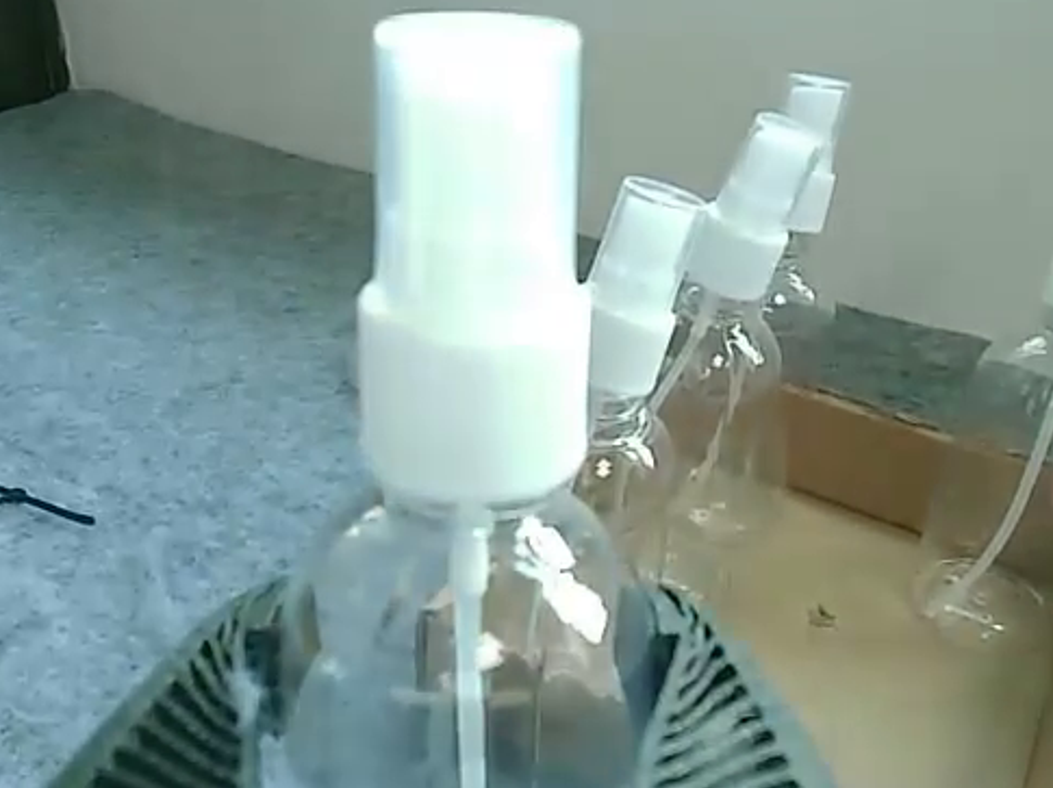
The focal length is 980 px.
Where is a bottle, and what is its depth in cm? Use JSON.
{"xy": [1049, 413], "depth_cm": 25.2}
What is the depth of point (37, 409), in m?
0.382
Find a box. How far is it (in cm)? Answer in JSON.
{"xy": [967, 756], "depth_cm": 25.7}
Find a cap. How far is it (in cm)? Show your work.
Position in the image: (470, 304)
Edges: (376, 259), (574, 259)
Size in the image = 574 − 376 = 198 px
Real size ≈ 1.9 cm
Depth = focal length × real size / size in the image = 980 × 1.9 / 198 = 9.4 cm
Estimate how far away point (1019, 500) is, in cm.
26.5
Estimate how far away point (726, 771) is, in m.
0.091
